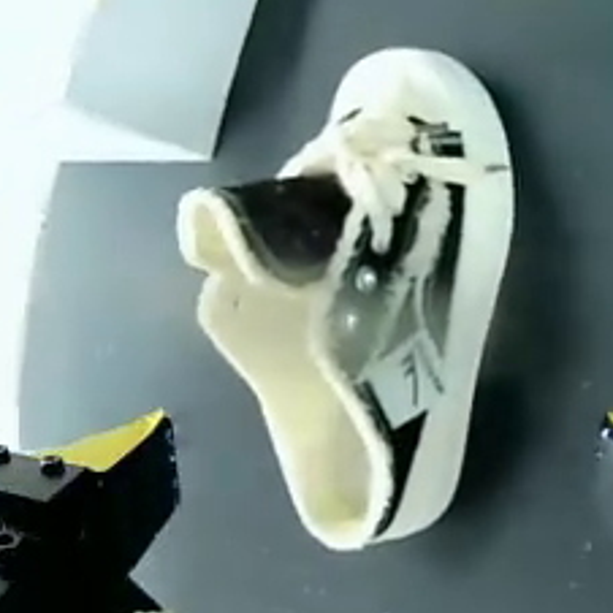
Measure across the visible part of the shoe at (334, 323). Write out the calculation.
Actual size ≈ 14.9 cm
Endpoints: (238, 372), (512, 234)
Apparent size = √((512 − 238)² + (372 − 234)²) = 307 px
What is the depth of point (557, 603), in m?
0.223
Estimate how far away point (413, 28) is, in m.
0.354
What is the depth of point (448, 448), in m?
0.262
